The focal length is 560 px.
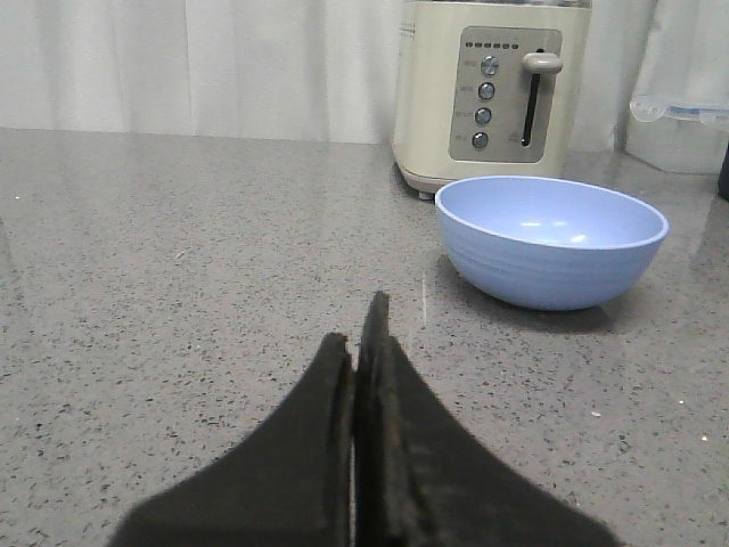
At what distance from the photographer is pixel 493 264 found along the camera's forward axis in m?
0.303

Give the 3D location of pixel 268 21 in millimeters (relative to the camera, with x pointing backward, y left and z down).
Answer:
(-695, 120, -281)

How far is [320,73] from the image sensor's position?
723 millimetres

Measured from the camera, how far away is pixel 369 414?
0.307 ft

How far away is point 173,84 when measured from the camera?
724mm

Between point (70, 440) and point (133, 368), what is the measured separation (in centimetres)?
4.9

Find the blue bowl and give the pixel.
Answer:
(551, 241)

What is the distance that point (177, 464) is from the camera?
0.692ft

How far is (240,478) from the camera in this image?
62 mm

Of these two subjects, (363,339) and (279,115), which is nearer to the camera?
(363,339)

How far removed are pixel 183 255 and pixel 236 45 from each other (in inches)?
16.18

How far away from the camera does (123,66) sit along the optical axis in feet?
2.342

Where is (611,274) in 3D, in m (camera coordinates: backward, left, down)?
(-0.290, -0.127, 0.013)

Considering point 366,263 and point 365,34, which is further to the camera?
point 365,34

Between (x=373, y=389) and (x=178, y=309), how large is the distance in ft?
0.809

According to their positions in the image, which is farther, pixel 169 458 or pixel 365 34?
pixel 365 34

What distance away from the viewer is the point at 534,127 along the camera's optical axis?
48.1 centimetres

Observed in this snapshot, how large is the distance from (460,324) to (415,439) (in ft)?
0.812
